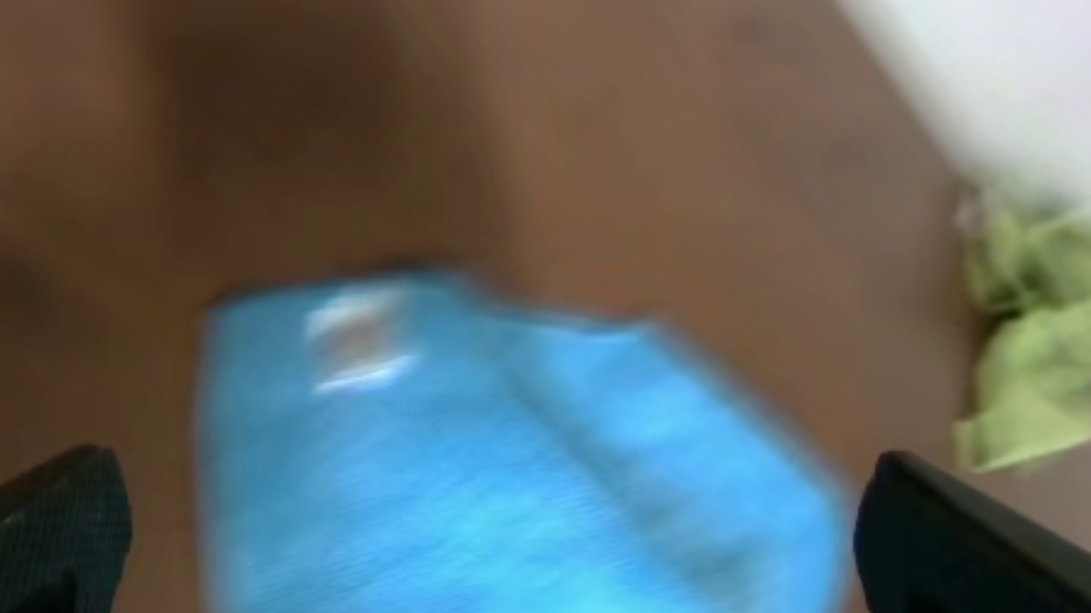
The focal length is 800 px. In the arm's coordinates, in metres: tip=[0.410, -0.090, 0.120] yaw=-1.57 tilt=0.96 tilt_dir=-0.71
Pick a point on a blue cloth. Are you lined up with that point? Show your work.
Blue cloth: at (538, 494)
Where the gripper would land if lowered straight down: (114, 435)
Error right in the image ≈ 0.116 m
Error up in the image ≈ -0.020 m
Image right, in the arm's axes = (cos(yaw), sin(yaw)) = (cos(-1.57), sin(-1.57)) = (0.001, -1.000)
Image up, in the arm's axes = (-sin(yaw), cos(yaw)) = (1.000, 0.001)
Move = error right · image right + error up · image up = 0.116 · (0.001, -1.000) + (-0.020) · (1.000, 0.001) = (-0.020, -0.116) m
Goal = tip + move = (0.410, -0.090) + (-0.020, -0.116) = (0.390, -0.206) m
Distance to move = √((-0.020)² + (-0.116)²) = 0.118 m
Lined up (within 0.02 m)? 0.118 ≥ 0.02, so no
